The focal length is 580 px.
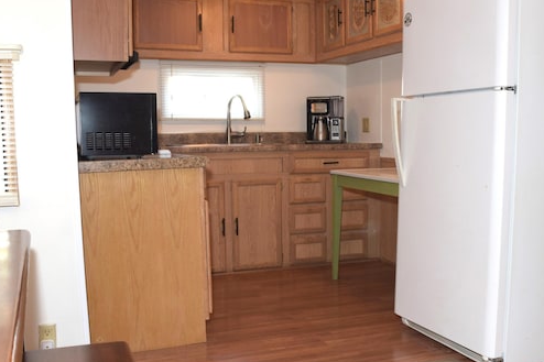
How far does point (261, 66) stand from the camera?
4.86 m

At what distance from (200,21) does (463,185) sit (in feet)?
8.64

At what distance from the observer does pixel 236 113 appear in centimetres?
482

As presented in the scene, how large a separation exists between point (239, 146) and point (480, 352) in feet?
7.44

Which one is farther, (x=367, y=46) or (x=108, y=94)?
(x=367, y=46)

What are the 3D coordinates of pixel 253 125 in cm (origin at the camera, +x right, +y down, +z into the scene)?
(-15, -46, 486)

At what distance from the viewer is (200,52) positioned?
4.41 metres

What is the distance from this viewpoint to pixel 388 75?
4.40 meters

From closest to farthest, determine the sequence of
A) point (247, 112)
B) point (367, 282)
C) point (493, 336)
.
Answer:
point (493, 336) → point (367, 282) → point (247, 112)

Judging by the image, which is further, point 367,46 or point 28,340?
point 367,46

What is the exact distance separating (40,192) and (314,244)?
2412mm

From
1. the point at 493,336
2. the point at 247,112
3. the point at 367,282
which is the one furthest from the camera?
the point at 247,112

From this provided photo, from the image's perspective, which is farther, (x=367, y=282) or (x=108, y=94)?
(x=367, y=282)

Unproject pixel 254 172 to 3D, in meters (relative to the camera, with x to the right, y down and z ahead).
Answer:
(-0.12, -0.06, 4.22)

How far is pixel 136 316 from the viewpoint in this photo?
2.66m

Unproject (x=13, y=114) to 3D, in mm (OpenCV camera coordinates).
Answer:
(-1017, -260, 2347)

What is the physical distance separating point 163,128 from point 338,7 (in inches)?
64.2

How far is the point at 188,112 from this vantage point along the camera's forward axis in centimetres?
469

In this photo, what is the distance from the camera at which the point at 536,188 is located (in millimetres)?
2332

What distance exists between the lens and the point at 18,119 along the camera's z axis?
2.36m

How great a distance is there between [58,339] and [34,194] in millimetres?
625

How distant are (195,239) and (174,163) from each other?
369 millimetres

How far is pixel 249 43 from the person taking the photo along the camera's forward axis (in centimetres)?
452
